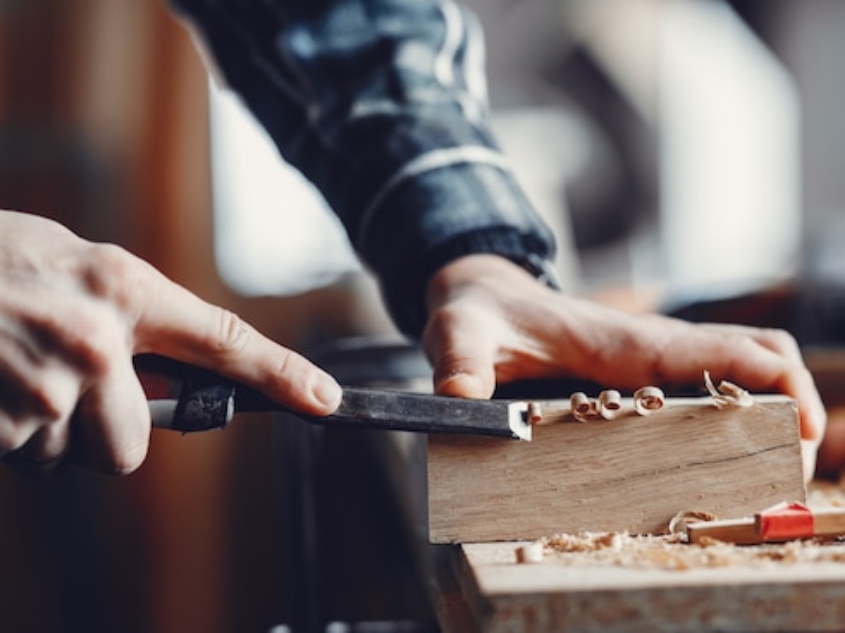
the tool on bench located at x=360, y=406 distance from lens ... 655 mm
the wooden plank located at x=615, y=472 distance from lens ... 674 mm
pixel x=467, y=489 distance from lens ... 669 mm
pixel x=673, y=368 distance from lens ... 747 mm
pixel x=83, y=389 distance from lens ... 637 mm
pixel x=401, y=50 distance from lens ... 966 mm
